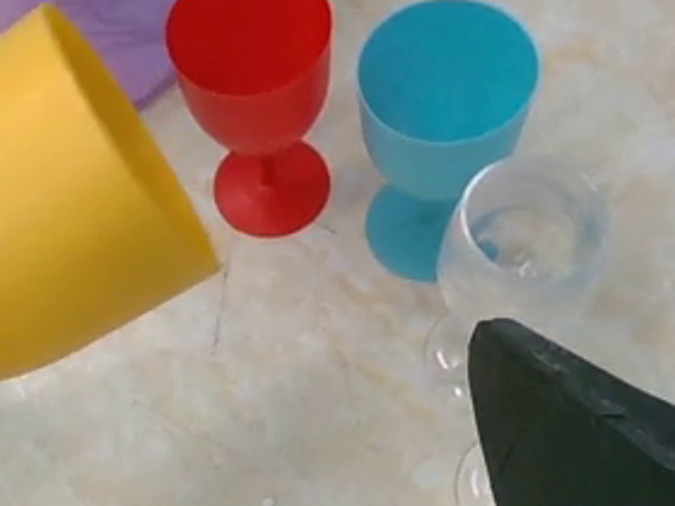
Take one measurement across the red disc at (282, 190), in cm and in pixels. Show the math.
Actual span ~ 7.0 cm
Edges: (218, 202), (328, 183)
Apparent span = sqrt((328 - 218)**2 + (202 - 183)**2) = 112 px
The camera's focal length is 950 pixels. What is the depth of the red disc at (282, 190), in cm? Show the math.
Distance = focal length * actual span / apparent span = 950 * 7.0 / 112 = 59.4 cm
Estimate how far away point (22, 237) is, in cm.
21.1
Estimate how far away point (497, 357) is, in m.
0.14
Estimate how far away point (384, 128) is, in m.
0.43
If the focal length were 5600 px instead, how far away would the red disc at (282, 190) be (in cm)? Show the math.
Distance = focal length * actual span / apparent span = 5600 * 7.0 / 112 = 350.0 cm
